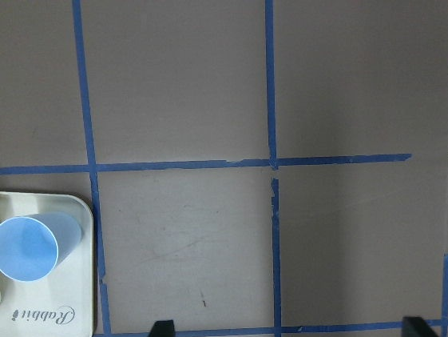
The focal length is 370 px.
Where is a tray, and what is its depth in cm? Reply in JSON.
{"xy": [46, 314], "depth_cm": 51.8}
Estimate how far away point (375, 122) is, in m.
0.49
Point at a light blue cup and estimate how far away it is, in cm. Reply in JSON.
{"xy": [36, 242], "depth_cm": 48.7}
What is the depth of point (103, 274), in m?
0.51
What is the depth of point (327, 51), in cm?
47.8
